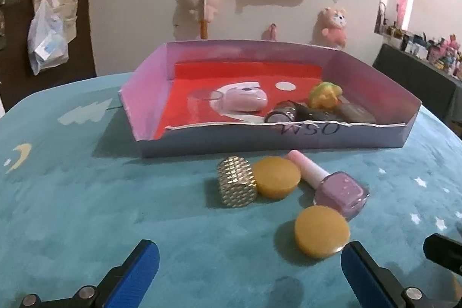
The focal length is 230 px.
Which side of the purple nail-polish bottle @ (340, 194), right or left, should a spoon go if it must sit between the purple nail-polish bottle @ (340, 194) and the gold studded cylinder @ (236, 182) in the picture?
left
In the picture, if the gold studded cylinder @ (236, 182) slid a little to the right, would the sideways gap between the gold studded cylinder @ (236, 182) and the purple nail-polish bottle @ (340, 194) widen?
no
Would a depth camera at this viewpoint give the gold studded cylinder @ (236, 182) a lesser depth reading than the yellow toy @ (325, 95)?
yes
